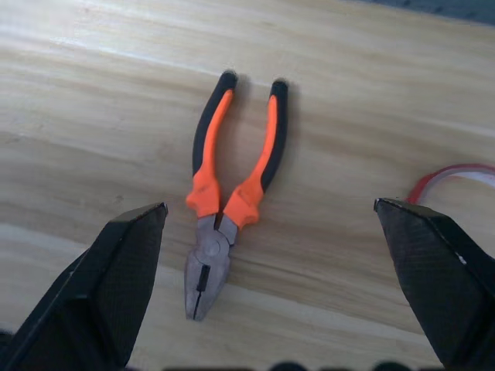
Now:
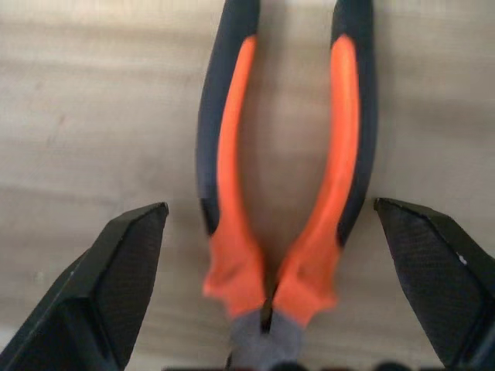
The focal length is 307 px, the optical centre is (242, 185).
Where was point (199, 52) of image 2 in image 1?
[203, 98]
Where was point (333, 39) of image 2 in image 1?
[269, 98]
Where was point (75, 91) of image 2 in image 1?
[134, 107]
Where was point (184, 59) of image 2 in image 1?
[195, 100]
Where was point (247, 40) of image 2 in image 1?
[227, 92]
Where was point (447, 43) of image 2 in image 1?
[324, 110]
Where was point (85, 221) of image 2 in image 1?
[120, 173]
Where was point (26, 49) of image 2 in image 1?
[115, 85]
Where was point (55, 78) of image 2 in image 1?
[125, 99]
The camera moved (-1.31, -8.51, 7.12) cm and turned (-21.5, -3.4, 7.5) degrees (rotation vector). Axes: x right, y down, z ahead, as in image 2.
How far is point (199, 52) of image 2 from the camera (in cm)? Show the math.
Same point in image 1: (203, 98)
Lens distortion: small
Without the rotation = (203, 98) rotated by (21.5, 3.4, -7.5) degrees = (194, -41)
Shift in y = -41 - 52 = -93 px
Pixels from centre = -41 - 185 = -226 px
Depth = (focal length · move down - pixels from centre · move ahead) / shift = (307 · (-8.51) - (-226) · 7.12) / (-93) = (-2612.57 - (-1609.12)) / (-93) = -1003.45 / (-93) = 10.8 cm
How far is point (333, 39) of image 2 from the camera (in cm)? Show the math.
Same point in image 1: (269, 98)
Lens distortion: small
Without the rotation = (269, 98) rotated by (21.5, 3.4, -7.5) degrees = (272, -55)
Shift in y = -55 - 39 = -94 px
Pixels from centre = -55 - 185 = -240 px
Depth = (focal length · move down - pixels from centre · move ahead) / shift = (307 · (-8.51) - (-240) · 7.12) / (-94) = (-2612.57 - (-1708.8)) / (-94) = -903.77 / (-94) = 9.6 cm
